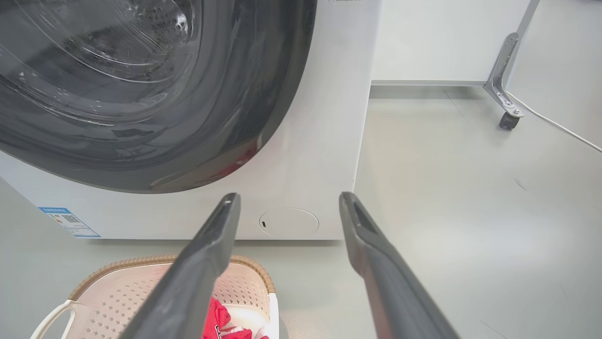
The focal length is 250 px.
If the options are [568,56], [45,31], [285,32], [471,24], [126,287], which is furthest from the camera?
[568,56]

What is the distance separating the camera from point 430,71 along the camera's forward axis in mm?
834

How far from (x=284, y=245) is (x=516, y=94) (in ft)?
3.386

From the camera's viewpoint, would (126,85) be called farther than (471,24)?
No

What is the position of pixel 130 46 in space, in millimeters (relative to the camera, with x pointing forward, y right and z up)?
(281, -198, 143)

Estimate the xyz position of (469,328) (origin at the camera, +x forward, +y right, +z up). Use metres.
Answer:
(0.395, 0.278, -0.262)

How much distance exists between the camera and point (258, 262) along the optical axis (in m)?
0.489

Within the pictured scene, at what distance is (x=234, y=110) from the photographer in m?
0.251

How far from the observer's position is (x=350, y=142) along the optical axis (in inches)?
12.36

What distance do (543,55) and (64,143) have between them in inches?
68.18

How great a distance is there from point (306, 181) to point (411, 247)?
29.6 centimetres

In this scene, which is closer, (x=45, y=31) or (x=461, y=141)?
(x=45, y=31)

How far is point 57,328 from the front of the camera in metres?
0.414

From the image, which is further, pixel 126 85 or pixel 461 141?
pixel 461 141

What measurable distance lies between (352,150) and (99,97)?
32.5 centimetres

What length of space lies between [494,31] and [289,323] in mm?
961

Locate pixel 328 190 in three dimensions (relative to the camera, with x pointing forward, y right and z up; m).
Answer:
(0.378, 0.042, -0.032)

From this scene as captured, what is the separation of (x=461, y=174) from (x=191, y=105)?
26.02 inches

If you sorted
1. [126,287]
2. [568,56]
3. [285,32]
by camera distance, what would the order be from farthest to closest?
1. [568,56]
2. [126,287]
3. [285,32]

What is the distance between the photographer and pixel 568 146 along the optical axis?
70.1 cm

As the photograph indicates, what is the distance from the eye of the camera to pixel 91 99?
0.299 meters

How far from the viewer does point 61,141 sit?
11.82 inches

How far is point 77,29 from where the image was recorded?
0.269m
